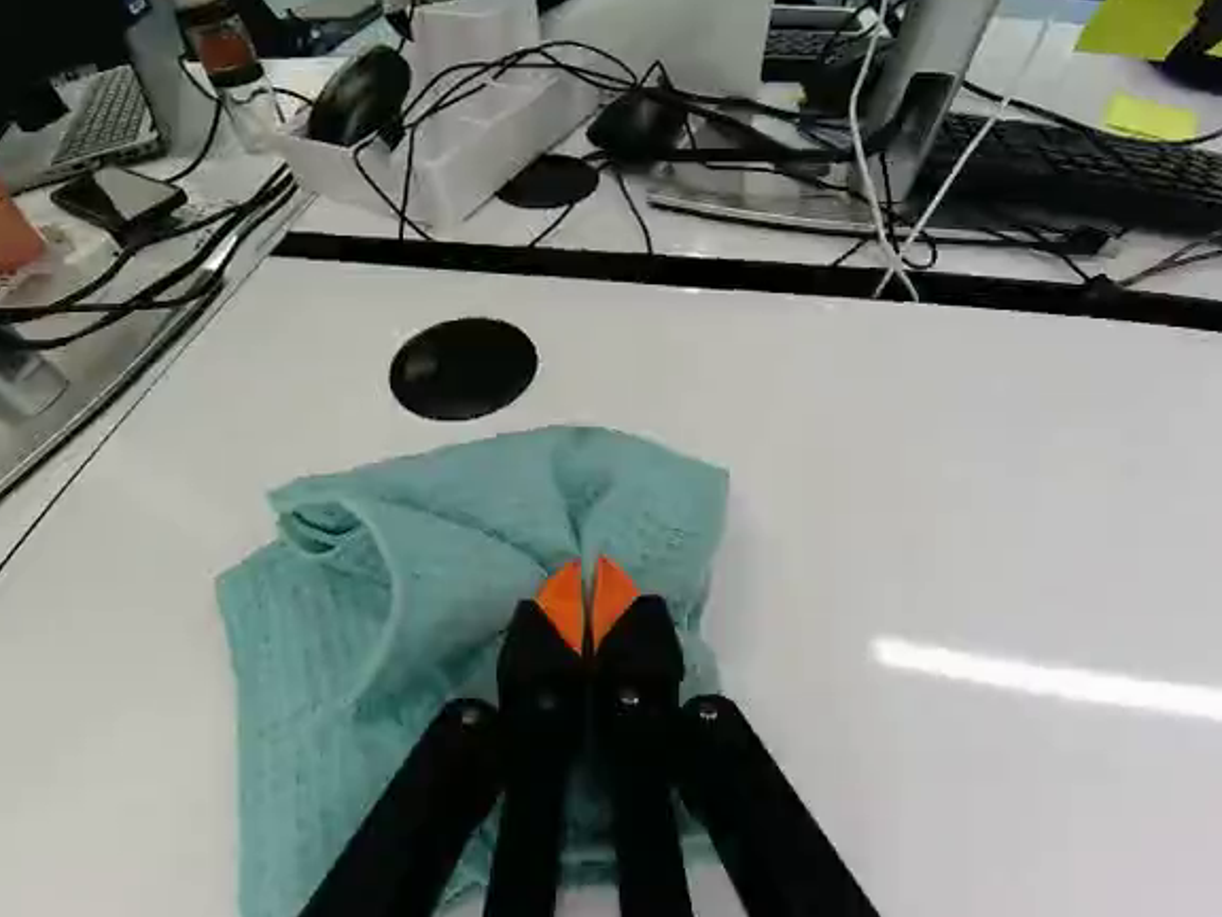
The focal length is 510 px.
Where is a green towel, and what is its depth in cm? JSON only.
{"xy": [368, 616], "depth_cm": 19.9}
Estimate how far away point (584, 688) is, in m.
0.130
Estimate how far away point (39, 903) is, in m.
0.160
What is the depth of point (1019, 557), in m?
0.223
